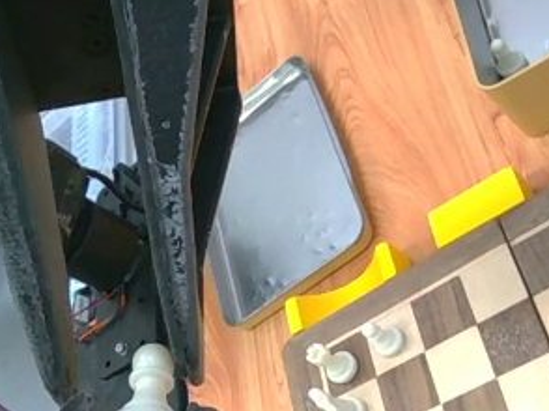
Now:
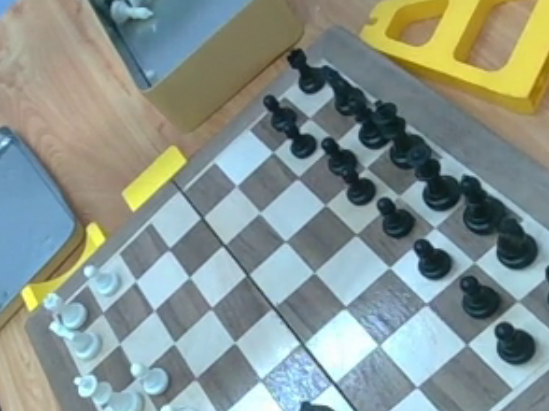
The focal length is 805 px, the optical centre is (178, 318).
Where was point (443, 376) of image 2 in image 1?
out of view
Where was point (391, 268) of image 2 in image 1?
out of view
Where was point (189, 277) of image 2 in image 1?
[496, 377]
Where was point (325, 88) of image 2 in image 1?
out of view
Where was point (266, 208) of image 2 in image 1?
out of view
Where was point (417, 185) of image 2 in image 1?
out of view
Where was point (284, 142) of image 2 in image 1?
out of view
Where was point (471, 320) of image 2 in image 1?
out of view
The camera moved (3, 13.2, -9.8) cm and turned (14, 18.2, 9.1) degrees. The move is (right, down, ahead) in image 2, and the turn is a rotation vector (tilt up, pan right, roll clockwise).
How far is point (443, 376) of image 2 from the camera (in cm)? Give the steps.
Match in image 1: out of view, so can't triangulate
Depth ≈ 36.6 cm
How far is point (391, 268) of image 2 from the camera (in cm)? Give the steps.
Match in image 1: out of view, so can't triangulate
Depth ≈ 40.7 cm
